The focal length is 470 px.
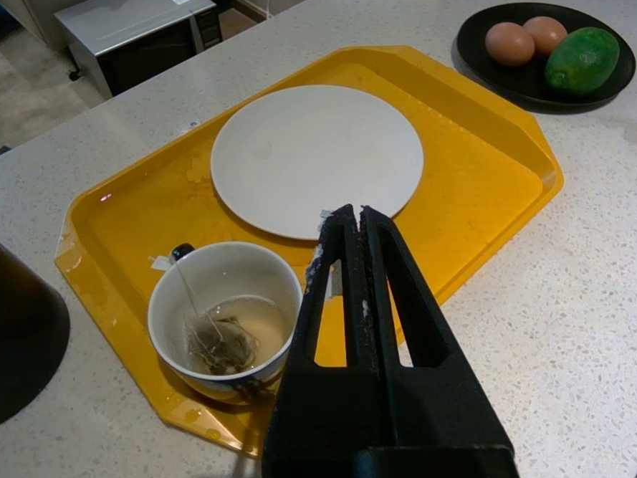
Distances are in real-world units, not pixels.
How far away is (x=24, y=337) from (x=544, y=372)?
14.97 inches

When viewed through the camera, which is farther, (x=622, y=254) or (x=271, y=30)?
(x=271, y=30)

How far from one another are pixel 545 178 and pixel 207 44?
1695mm

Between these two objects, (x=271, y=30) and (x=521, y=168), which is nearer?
(x=521, y=168)

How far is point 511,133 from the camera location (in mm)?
471

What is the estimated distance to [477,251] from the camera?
411 mm

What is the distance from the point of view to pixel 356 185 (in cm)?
44.5

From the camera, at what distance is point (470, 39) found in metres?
0.572

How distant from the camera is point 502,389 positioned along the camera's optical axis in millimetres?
342

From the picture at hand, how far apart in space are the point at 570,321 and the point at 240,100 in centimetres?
40.3

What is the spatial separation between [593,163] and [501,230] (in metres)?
0.144

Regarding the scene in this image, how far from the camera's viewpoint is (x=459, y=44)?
566 millimetres

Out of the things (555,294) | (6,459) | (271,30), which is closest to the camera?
(6,459)

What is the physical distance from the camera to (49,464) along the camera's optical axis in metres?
0.314

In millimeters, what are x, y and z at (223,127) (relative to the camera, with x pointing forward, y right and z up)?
(470, -95, 113)

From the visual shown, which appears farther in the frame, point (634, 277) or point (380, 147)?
point (380, 147)

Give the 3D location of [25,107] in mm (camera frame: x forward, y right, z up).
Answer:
(1794, -1143, 515)

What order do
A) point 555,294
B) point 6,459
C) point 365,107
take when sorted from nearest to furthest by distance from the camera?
point 6,459
point 555,294
point 365,107

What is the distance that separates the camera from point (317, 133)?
1.591ft

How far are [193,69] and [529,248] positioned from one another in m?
0.430

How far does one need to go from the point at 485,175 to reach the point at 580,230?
10.0cm

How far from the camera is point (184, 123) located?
0.509 m

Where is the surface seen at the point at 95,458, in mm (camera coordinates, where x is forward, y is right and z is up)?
(316, -154, -152)
